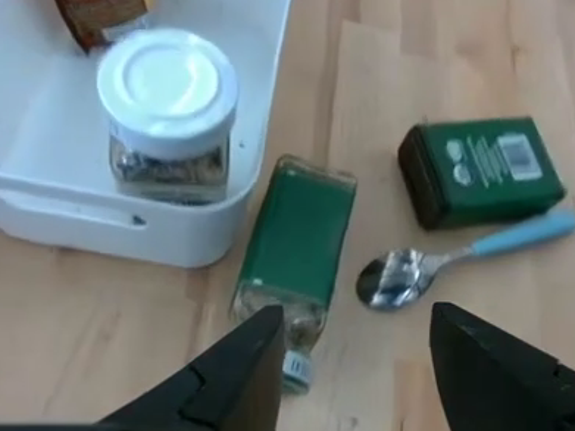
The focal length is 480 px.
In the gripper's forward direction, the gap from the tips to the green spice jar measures 10.1 centimeters.
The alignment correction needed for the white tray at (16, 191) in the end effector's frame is 11.7 centimeters to the left and 1.4 centimeters up.
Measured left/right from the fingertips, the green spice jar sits 2.3 centimeters to the left.
